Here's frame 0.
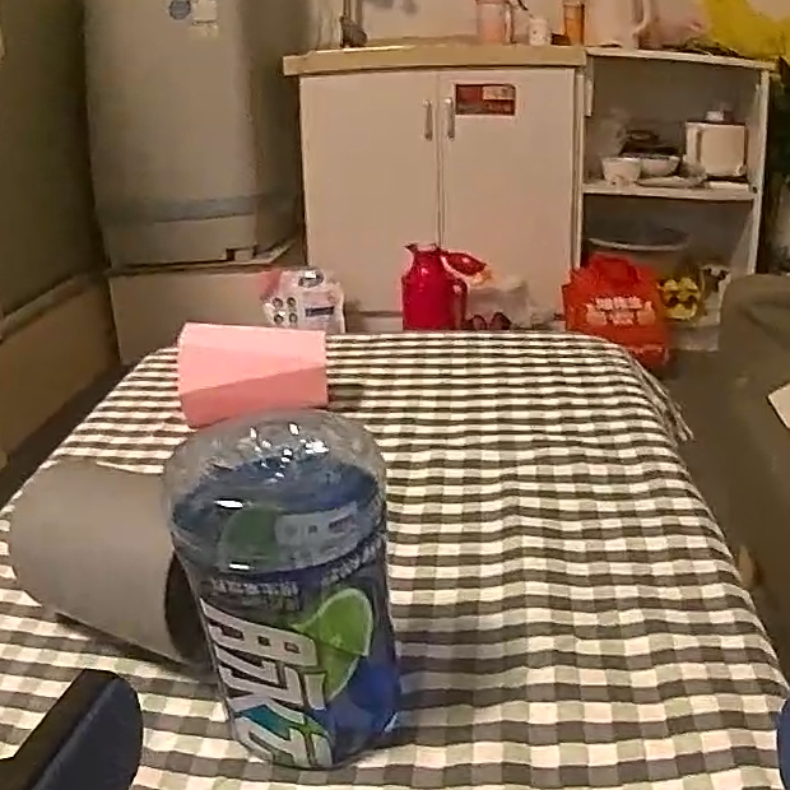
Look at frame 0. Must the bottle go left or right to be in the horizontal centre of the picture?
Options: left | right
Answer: right
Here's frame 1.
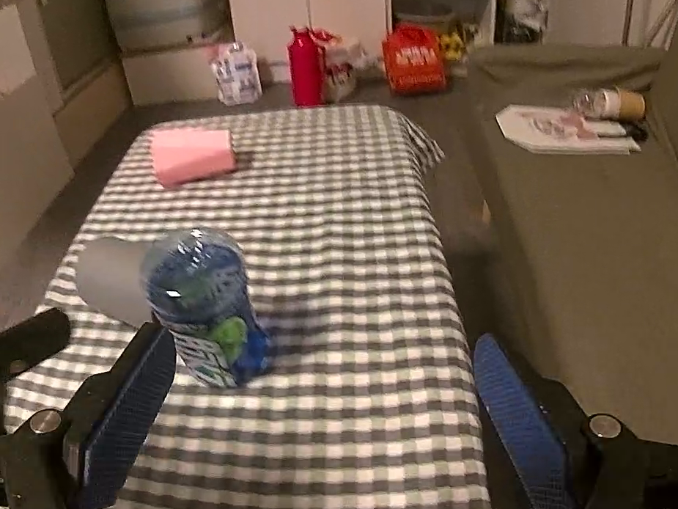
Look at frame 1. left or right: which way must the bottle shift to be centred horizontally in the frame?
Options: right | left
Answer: right
